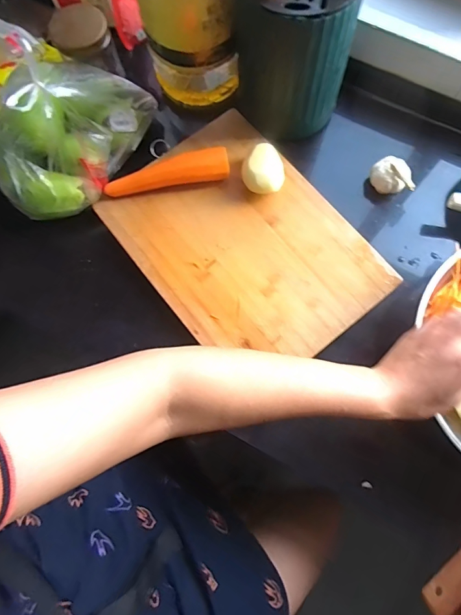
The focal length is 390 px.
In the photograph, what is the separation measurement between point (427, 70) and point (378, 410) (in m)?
0.51

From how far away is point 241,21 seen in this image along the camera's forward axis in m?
0.48

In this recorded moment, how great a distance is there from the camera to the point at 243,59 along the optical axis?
0.53 meters

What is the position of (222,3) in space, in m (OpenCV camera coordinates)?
(-0.009, -0.385, 0.471)

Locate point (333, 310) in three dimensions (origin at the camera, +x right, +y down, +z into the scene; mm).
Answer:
(139, 3, 514)

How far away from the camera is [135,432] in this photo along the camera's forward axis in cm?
26.0

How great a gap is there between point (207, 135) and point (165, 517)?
1.825ft

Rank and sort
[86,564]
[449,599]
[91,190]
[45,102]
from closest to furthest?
[449,599] < [86,564] < [45,102] < [91,190]

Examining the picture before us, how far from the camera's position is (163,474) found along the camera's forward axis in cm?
59.5

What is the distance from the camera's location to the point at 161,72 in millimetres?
606

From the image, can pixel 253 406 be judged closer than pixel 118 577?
Yes

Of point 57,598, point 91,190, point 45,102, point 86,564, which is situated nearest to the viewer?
point 57,598

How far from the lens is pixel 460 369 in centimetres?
34.6

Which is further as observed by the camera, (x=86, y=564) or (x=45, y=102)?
(x=45, y=102)

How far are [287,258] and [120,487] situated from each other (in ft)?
1.24

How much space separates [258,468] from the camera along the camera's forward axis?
0.83m

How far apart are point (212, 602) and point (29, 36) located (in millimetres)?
853

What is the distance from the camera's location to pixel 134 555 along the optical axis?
0.44 m

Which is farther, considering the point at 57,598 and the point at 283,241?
the point at 283,241

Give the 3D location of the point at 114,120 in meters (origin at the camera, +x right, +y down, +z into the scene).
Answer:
(-0.164, -0.267, 0.541)

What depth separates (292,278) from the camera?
0.52m

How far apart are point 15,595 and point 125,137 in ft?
1.75

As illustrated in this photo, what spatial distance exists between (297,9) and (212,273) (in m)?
0.32
